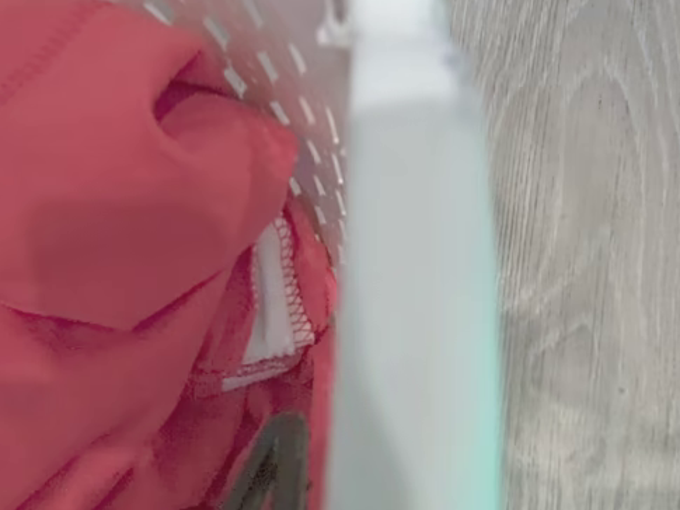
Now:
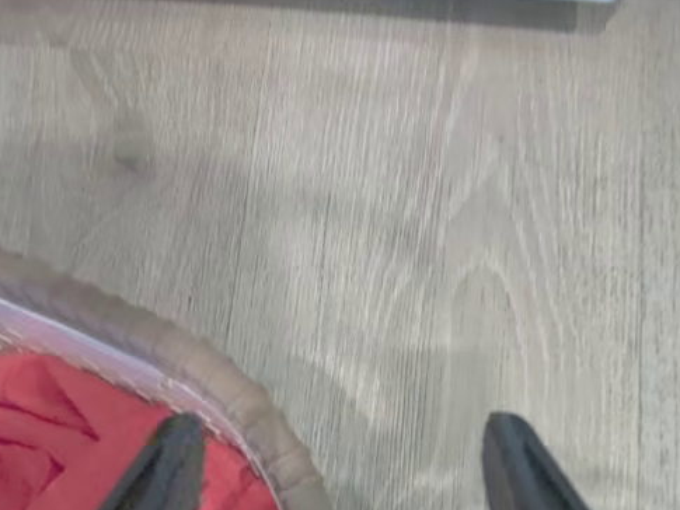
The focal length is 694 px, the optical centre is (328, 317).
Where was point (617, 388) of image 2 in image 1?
out of view
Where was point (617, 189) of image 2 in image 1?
out of view
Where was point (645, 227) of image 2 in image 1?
out of view
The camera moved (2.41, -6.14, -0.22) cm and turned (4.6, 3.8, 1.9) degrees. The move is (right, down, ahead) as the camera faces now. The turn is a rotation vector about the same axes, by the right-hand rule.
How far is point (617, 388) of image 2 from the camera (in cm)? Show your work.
In image 1: out of view, so can't triangulate
Depth ≈ 30.2 cm
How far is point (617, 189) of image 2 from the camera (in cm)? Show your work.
In image 1: out of view, so can't triangulate
Depth ≈ 32.0 cm
